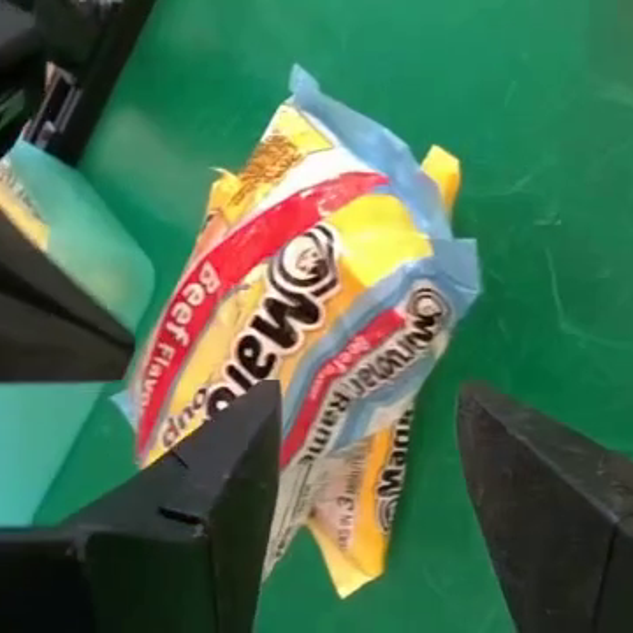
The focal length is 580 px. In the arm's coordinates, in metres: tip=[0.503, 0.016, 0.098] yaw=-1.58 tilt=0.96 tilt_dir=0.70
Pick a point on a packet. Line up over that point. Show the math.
Packet: at (329, 282)
Spot straight below the gripper: (574, 449)
Offset right in the image: about -0.028 m
Offset up in the image: about 0.039 m
Image right, in the arm's axes = (cos(yaw), sin(yaw)) = (cos(-1.58), sin(-1.58)) = (-0.009, -1.000)
Image up, in the arm's axes = (-sin(yaw), cos(yaw)) = (1.000, -0.009)
Move = offset right * image right + offset up * image up = -0.028 * (-0.009, -1.000) + 0.039 * (1.000, -0.009) = (0.039, 0.028) m
New position = tip + move = (0.503, 0.016) + (0.039, 0.028) = (0.542, 0.044) m
Distance to move = sqrt(0.039^2 + 0.028^2) = 0.048 m
Lined up already (within 0.02 m)? 0.048 >= 0.02, so no
